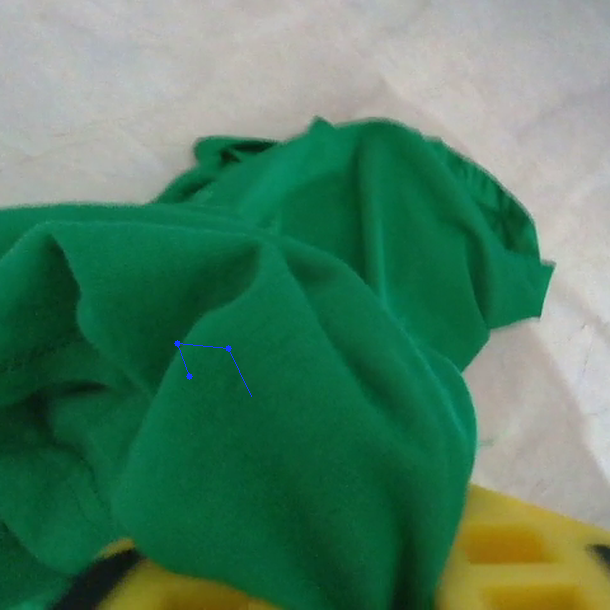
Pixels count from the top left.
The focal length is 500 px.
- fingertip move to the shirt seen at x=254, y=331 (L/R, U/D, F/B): left by 0.7 inches, up by 1.4 inches and back by 0.1 inches
